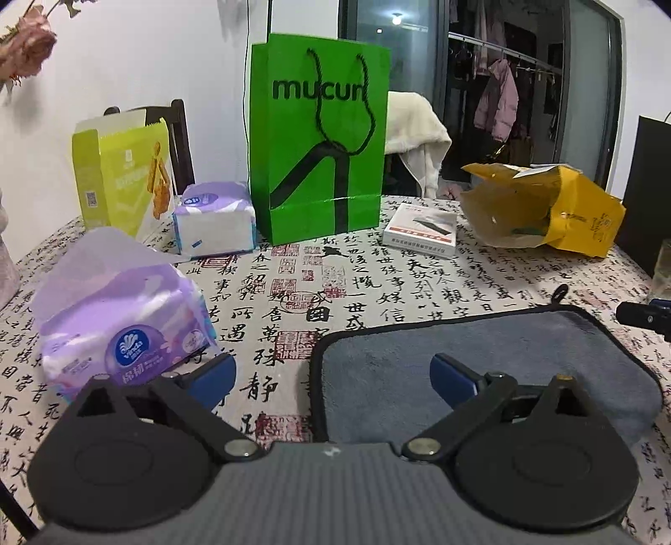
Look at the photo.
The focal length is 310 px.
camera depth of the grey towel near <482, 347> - 0.238 meters.
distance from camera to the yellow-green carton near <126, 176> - 0.334 meters.
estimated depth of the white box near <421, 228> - 0.420 meters.
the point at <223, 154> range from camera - 1.436 meters.
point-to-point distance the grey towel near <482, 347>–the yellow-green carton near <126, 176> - 0.455 meters.
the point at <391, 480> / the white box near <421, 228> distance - 0.403 meters.
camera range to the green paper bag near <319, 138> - 0.365 meters.
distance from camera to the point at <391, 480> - 0.049 meters.
